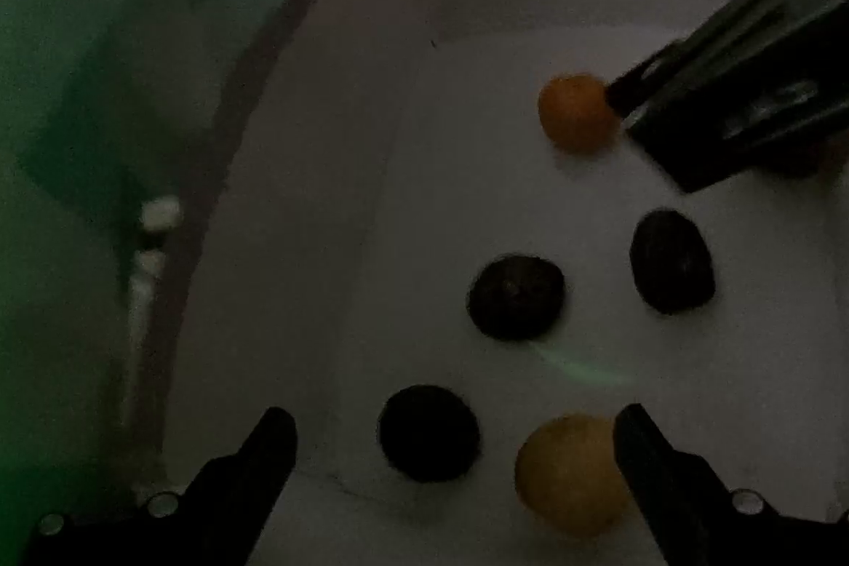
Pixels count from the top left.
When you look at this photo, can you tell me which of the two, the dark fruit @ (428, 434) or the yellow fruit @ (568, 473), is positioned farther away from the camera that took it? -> the dark fruit
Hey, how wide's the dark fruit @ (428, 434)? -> around 0.04 metres
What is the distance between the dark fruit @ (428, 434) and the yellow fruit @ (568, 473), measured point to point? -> around 0.06 metres
